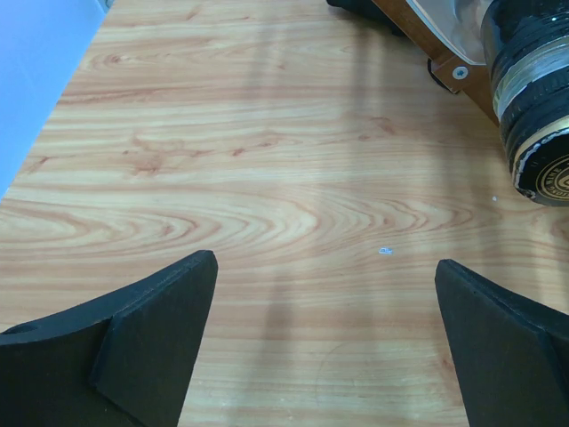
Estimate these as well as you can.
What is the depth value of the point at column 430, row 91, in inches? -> approximately 11.8 inches
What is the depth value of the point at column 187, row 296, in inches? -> approximately 4.9 inches
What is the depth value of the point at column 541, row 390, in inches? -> approximately 2.8 inches
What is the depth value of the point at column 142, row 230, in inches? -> approximately 10.9 inches
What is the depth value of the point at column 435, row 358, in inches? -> approximately 7.8 inches
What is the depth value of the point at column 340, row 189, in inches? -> approximately 10.4 inches
